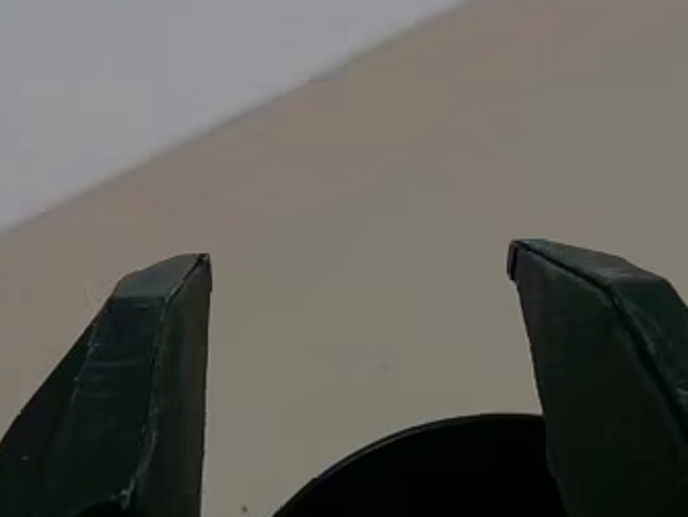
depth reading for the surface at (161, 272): 90 millimeters.
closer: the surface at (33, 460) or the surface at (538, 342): The surface at (33, 460).
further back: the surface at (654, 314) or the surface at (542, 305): The surface at (542, 305).
